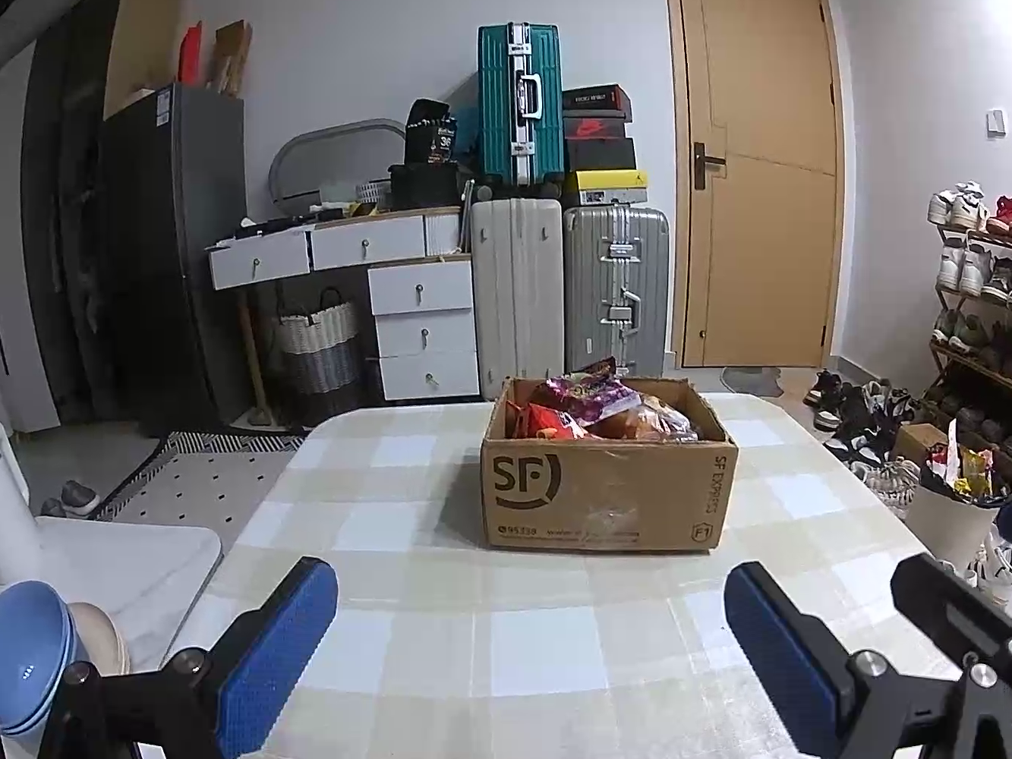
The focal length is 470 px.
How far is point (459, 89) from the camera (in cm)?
177.6
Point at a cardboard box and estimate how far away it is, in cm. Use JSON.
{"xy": [607, 473], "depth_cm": 39.9}
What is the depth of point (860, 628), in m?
0.315
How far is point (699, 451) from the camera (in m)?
0.382
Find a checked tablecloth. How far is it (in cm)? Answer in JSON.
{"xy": [528, 678], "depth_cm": 31.4}
